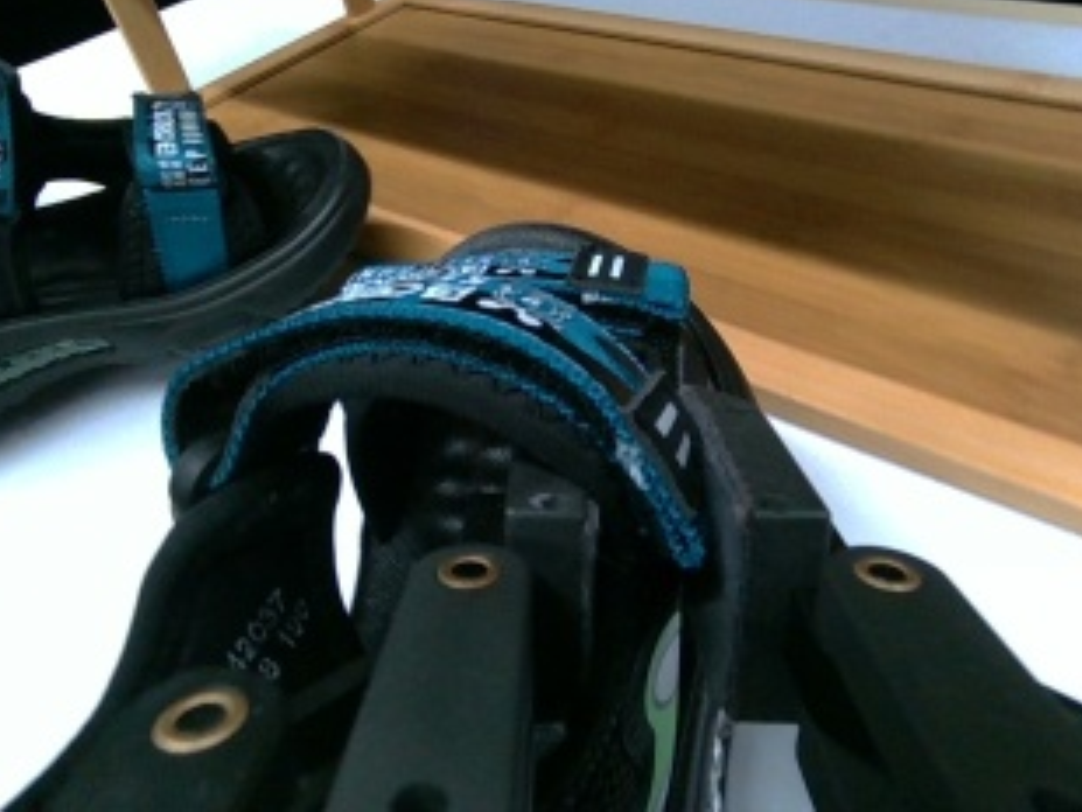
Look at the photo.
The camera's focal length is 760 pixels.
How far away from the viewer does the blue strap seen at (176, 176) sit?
21.6 cm
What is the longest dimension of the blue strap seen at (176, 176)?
5.7 cm
